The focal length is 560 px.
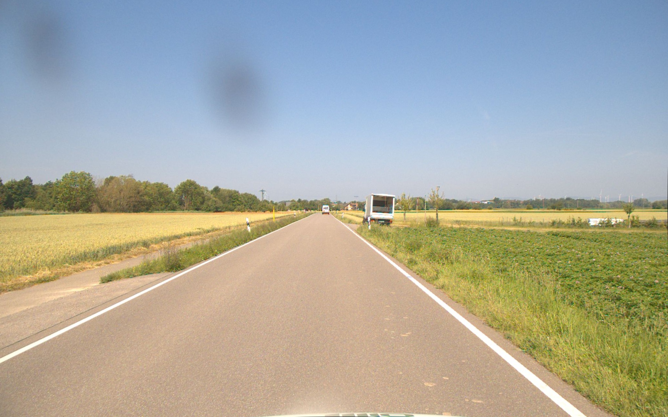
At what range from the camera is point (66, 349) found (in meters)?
6.50

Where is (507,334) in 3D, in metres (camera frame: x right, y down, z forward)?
(2.09, 1.54, 7.01)

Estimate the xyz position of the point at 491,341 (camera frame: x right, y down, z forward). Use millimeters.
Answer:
(1762, 1511, 6521)

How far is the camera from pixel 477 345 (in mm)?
6403

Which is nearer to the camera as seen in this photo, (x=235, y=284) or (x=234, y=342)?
(x=234, y=342)

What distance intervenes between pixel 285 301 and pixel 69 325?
10.4ft

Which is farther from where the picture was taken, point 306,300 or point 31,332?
point 306,300

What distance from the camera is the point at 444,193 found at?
62485 millimetres

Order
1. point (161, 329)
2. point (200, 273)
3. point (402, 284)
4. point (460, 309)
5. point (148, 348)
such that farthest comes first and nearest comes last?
point (200, 273)
point (402, 284)
point (460, 309)
point (161, 329)
point (148, 348)

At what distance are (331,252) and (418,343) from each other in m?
12.4

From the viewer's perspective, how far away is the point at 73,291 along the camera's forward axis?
12760mm

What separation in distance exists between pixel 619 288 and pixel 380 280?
4.84m

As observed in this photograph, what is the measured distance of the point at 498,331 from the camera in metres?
7.10

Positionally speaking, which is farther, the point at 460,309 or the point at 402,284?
the point at 402,284

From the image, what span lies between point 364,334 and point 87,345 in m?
3.27

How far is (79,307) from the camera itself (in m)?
9.36

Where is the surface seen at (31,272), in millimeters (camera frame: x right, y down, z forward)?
(-9040, 1906, 16504)

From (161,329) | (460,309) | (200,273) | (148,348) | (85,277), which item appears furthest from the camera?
(85,277)

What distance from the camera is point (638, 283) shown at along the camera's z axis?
12122 mm

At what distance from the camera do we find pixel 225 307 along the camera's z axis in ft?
28.6

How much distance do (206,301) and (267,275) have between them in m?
3.45

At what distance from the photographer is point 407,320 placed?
7.65 m

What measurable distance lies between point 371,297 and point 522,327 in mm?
3140
